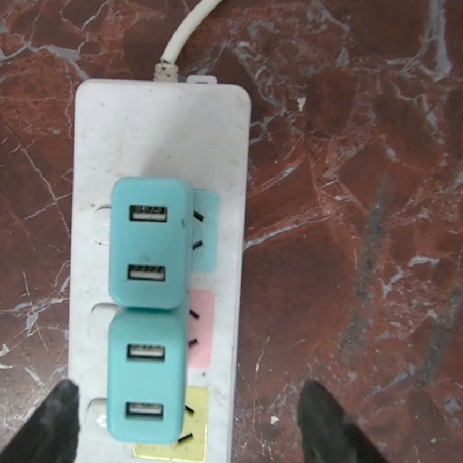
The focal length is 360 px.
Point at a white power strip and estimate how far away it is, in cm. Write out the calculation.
Pixel: (152, 129)
Edges: (70, 291), (239, 296)
Size in the image = √((239 - 70)² + (296 - 291)²) = 169 px
Physical size ≈ 7.7 cm
Depth = focal length × physical size / size in the image = 360 × 7.7 / 169 = 16.4 cm
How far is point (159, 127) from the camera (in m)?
0.161
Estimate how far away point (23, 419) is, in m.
0.204
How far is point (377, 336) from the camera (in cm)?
19.2
